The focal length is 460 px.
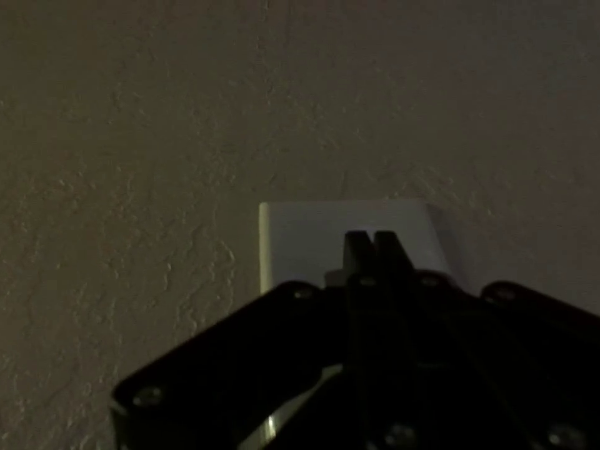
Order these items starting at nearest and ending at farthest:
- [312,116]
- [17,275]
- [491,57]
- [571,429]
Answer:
1. [571,429]
2. [17,275]
3. [312,116]
4. [491,57]

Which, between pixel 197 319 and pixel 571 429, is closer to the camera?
pixel 571 429

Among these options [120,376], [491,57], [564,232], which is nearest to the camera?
[120,376]

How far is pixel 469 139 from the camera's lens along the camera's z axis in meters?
0.265

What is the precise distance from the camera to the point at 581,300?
197mm

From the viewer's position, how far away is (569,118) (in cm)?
28.3

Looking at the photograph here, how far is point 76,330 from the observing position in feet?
0.573

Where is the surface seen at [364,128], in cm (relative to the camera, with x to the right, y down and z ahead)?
(3.7, -5.6, 26.7)

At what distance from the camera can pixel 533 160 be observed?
25.5 centimetres

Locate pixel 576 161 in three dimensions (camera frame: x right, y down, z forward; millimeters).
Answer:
(152, -35, 256)

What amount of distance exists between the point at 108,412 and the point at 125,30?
1.045 ft

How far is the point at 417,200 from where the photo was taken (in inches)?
8.94

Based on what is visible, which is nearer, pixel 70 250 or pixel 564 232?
pixel 70 250

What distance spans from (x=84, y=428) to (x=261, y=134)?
0.664 feet

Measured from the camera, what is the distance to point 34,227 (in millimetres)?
207

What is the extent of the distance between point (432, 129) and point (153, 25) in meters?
0.217

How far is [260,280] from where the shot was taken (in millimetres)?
195

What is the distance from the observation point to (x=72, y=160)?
238 mm

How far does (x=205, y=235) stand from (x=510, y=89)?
22.1 cm

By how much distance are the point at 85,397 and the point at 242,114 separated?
17.4cm

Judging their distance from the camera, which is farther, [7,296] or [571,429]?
[7,296]

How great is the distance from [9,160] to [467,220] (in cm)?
23.4

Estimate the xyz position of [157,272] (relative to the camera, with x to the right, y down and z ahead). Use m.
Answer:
(-0.061, 0.020, 0.194)
